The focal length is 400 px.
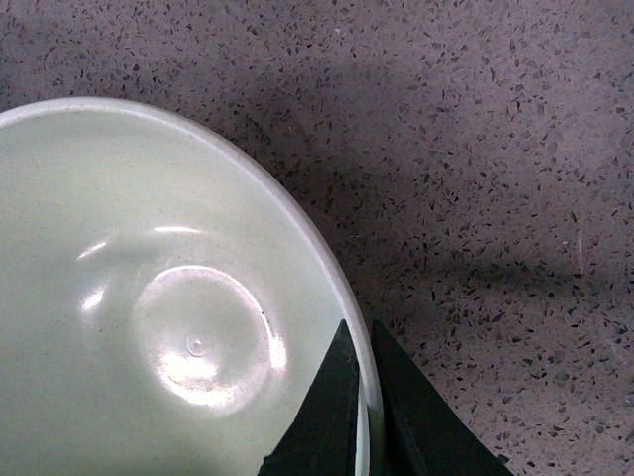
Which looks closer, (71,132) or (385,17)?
(71,132)

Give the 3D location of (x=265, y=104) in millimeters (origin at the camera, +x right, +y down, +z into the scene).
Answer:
(-19, -50, 142)

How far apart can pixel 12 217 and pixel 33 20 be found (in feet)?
0.33

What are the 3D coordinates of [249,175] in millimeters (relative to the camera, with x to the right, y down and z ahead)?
(-13, -13, 75)

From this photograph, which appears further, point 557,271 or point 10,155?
point 557,271

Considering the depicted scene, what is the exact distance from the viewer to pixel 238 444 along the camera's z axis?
5.02 inches

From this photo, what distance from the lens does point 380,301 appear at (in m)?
0.13

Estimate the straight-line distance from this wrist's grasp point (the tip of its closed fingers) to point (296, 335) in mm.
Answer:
27

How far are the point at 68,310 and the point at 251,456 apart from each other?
77 millimetres

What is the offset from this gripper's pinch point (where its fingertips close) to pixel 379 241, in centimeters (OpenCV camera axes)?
(1.3, -2.3, 3.2)

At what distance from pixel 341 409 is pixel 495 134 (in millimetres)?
103

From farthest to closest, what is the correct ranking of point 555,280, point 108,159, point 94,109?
point 555,280 → point 108,159 → point 94,109

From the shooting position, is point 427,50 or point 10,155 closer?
point 10,155

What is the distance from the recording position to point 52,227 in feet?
0.39

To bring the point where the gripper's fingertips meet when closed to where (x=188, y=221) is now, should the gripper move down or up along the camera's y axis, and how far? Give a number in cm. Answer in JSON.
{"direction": "up", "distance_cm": 2.9}

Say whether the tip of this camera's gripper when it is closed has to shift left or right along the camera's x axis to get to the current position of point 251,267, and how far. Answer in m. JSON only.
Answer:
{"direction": "left", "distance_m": 0.029}

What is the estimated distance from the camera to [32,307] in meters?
0.13

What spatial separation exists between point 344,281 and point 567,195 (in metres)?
0.09

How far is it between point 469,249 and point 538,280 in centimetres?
2.3

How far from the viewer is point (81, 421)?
0.13m

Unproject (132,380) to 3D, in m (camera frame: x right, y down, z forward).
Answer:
(-0.064, 0.047, 0.135)

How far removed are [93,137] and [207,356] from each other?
7.6cm

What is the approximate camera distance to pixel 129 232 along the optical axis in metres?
0.13

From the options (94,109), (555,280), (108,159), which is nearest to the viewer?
(94,109)

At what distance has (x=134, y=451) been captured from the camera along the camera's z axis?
0.426ft

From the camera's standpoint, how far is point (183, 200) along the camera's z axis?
118 mm

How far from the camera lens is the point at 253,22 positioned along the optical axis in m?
0.14
